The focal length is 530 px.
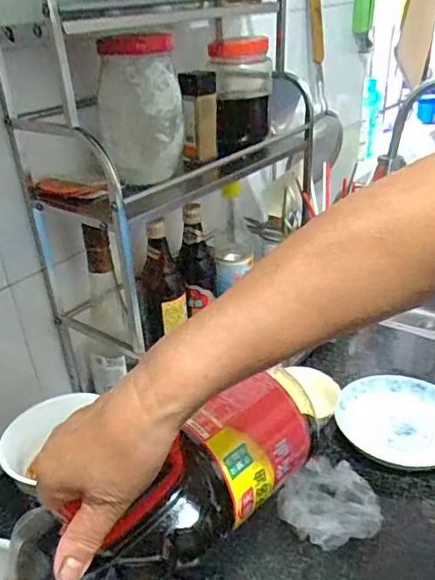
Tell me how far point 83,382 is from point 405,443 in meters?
0.46

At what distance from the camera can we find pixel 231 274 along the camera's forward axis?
2.941 ft

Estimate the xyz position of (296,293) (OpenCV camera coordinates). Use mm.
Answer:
(43, 2, 290)

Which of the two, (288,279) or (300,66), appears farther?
(300,66)

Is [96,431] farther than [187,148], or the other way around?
[187,148]

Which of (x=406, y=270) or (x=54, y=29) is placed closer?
(x=406, y=270)

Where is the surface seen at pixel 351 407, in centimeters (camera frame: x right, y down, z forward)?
(19.2, 16.9, 75.6)

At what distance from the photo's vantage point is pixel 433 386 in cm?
76.7

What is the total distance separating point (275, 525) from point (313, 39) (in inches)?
33.28

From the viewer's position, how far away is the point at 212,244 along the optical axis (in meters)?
0.89

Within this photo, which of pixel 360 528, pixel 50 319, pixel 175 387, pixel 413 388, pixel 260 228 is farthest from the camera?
pixel 260 228

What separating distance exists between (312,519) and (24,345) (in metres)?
0.42

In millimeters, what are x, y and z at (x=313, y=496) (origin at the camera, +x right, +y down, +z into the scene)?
(113, 246, 615)

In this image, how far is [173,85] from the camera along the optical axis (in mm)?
604

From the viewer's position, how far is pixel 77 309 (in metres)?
0.74

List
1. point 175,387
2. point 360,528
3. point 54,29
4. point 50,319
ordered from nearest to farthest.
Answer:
1. point 175,387
2. point 54,29
3. point 360,528
4. point 50,319

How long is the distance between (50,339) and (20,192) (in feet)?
0.67

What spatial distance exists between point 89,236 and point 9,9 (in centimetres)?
25.3

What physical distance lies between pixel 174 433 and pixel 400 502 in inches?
17.94

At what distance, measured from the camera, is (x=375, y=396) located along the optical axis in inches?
30.71

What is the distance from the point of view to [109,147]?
2.017ft

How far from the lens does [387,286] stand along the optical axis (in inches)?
11.59

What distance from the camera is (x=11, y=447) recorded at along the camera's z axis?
0.61 metres
